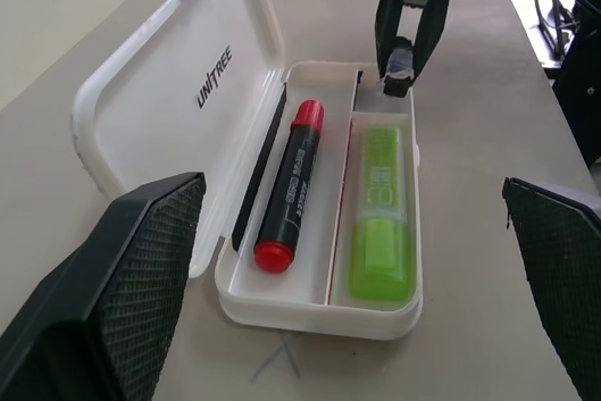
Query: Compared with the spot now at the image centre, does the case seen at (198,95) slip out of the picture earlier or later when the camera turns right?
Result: earlier
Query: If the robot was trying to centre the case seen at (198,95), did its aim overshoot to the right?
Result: yes
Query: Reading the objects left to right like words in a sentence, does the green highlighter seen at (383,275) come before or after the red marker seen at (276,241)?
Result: after
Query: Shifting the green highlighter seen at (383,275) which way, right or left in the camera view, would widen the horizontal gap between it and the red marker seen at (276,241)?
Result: right
